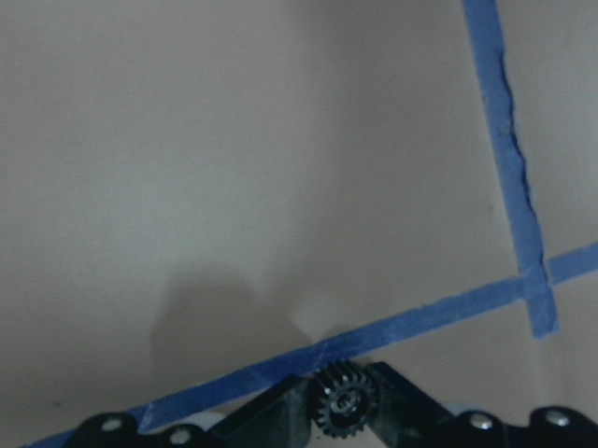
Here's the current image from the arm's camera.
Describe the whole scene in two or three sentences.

A plain greyish surface fills most of the view, with blue tape strips crossing near the right side. At the bottom, dark gripper parts reach in from both sides, with a small dark toothed gear between them. A soft shadow falls on the surface above the gripper.

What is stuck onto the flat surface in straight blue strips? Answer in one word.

Tape

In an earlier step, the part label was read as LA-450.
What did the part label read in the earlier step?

LA-450

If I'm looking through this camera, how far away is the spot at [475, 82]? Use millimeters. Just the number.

131

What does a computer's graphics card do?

It produces the images that are shown on the computer's screen.

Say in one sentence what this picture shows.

A dark gripper with a small toothed gear between its jaws is above a plain surface marked with blue tape.

